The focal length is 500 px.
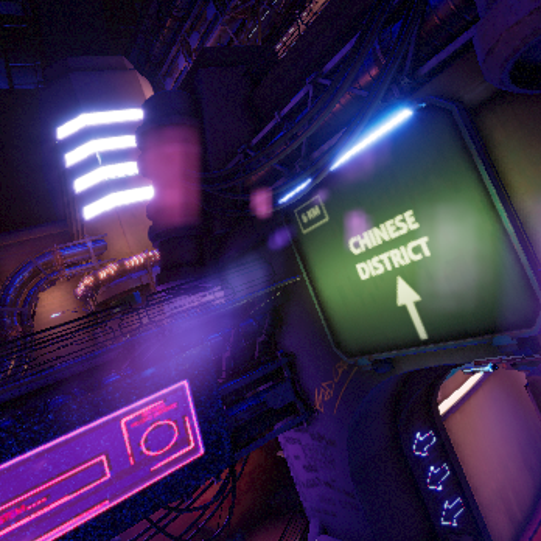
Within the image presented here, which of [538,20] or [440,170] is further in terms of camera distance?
[440,170]

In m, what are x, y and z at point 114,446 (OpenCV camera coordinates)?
(-4.52, 5.06, 15.63)

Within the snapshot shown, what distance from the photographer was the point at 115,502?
1580 cm

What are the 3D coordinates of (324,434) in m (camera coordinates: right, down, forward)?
(2.13, 6.22, 19.97)

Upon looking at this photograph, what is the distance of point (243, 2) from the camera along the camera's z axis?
40.5 metres

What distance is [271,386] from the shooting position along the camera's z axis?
67.3 ft

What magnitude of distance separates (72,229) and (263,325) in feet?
112

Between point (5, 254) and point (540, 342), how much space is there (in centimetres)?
4518

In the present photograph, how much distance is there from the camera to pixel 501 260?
10.6 m

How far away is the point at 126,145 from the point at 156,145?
25.8 metres

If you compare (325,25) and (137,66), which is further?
(137,66)

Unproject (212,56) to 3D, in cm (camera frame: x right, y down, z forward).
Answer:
(-271, -1006, 2253)

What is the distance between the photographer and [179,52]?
50465 millimetres

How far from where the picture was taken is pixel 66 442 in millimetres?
14871

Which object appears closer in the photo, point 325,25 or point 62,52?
point 325,25

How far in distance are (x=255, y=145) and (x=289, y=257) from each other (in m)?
4.46

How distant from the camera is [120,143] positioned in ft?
145

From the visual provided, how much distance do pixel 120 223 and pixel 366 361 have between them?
31.8 meters

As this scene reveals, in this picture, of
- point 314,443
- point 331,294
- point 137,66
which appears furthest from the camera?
point 137,66

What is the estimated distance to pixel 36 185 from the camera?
69.0 metres

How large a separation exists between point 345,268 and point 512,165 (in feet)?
19.4

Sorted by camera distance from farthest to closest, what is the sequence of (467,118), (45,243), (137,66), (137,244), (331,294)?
(137,66)
(45,243)
(137,244)
(331,294)
(467,118)

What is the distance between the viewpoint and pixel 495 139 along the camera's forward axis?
1045 centimetres
